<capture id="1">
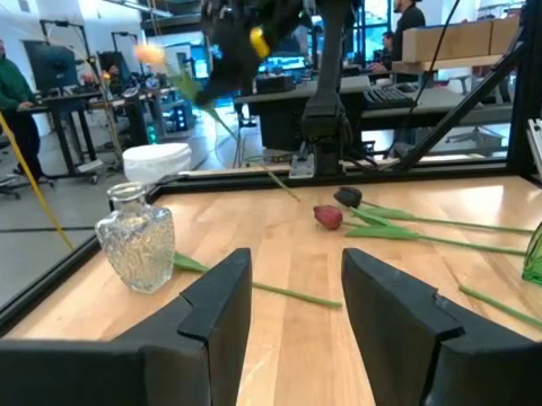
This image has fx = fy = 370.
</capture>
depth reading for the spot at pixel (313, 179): 76.5 centimeters
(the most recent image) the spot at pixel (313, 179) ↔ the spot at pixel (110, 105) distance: 407.3 centimeters
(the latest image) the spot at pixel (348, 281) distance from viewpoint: 10.6 centimeters
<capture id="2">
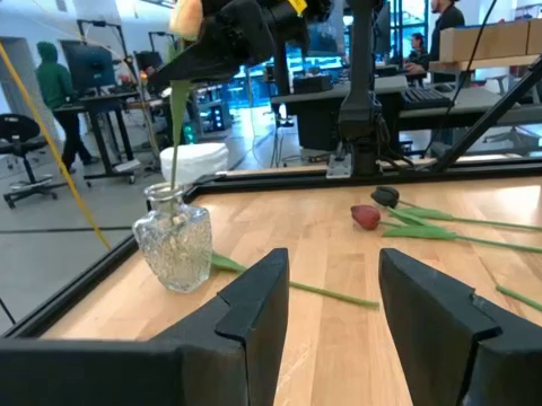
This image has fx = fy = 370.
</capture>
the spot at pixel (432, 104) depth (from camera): 119.3 centimeters
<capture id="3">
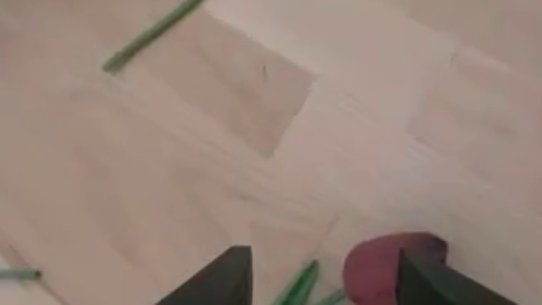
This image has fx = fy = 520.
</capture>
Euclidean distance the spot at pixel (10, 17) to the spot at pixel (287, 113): 21.7 centimeters
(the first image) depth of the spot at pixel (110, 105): 418.8 centimeters
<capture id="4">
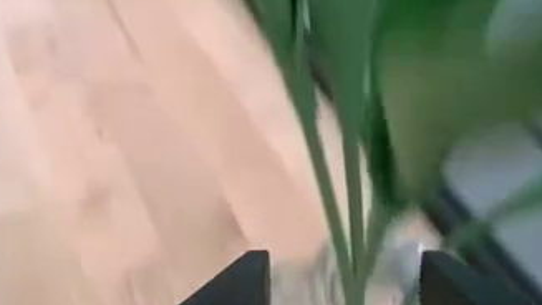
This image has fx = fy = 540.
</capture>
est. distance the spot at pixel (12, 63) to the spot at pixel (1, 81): 2.3 centimeters
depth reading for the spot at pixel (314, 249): 32.7 centimeters
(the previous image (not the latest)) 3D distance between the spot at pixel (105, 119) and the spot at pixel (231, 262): 24.1 centimeters
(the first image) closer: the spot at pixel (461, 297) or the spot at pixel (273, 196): the spot at pixel (461, 297)
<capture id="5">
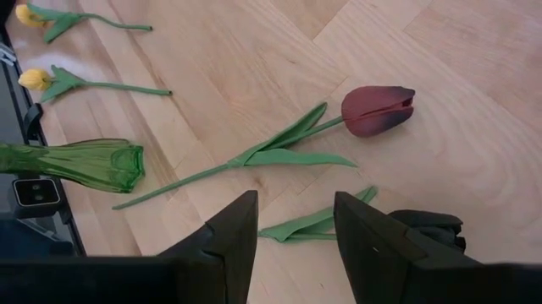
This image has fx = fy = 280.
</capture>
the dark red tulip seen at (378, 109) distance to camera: 17.1 centimeters
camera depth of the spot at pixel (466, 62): 17.8 centimeters
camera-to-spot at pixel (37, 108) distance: 43.8 centimeters
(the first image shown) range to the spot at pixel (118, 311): 41.2 centimeters
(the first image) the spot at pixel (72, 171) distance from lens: 464.0 centimeters
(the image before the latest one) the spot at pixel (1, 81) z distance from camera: 41.3 centimeters
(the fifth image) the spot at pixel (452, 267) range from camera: 4.7 centimeters
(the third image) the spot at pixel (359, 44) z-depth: 25.7 centimeters
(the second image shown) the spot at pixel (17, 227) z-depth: 363.0 centimeters
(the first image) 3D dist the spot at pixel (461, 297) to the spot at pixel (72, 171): 508.9 centimeters
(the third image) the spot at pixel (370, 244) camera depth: 21.6 centimeters
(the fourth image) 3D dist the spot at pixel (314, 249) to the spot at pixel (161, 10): 27.8 centimeters
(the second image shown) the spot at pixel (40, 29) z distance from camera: 467.9 centimeters
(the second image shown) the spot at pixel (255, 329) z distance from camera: 6.3 centimeters
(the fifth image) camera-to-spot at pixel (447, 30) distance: 18.5 centimeters
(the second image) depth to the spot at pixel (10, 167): 553.9 centimeters
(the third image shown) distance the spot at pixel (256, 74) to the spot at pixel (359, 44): 5.6 centimeters
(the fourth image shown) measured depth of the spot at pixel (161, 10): 49.2 centimeters
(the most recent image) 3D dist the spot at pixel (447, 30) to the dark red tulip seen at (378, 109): 7.9 centimeters
